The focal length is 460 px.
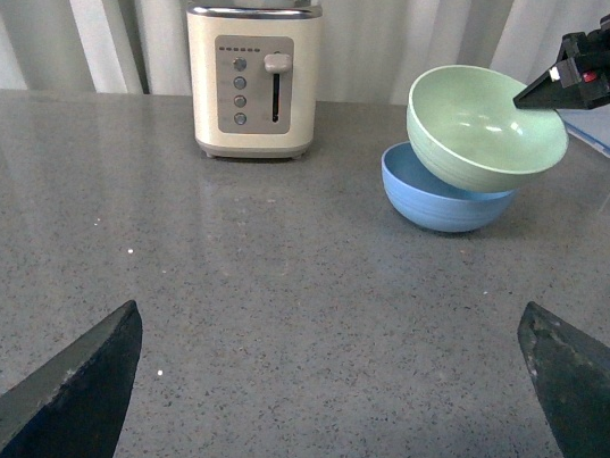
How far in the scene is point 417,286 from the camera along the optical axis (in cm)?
39.1

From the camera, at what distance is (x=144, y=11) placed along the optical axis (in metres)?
0.69

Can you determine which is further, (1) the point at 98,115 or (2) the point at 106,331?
(1) the point at 98,115

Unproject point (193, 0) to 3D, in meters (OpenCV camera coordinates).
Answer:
(-0.122, -0.251, 0.487)

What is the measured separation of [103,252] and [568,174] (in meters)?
0.57

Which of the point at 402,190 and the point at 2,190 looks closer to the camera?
the point at 402,190

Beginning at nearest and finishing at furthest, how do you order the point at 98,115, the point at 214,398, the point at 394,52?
the point at 214,398 → the point at 98,115 → the point at 394,52

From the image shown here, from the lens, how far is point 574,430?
8.7cm

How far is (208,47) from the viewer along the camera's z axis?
0.48 meters

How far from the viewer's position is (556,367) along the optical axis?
91mm

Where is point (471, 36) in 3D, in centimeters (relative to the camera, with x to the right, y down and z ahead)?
(27.4, -31.6, 75.0)

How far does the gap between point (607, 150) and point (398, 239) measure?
421 millimetres

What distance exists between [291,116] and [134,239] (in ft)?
0.76

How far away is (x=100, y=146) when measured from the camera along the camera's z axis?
0.59 meters

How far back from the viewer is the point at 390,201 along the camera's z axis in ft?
1.66

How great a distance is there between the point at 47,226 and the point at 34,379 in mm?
413

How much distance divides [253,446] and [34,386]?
0.22 m

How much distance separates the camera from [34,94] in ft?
2.47

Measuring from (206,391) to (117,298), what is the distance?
0.388 feet

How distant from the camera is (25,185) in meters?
0.49

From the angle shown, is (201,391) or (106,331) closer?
(106,331)

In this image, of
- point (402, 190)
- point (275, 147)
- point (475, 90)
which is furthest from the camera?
point (275, 147)

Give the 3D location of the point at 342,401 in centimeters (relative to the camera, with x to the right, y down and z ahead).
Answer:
(2.4, 11.1, 29.3)
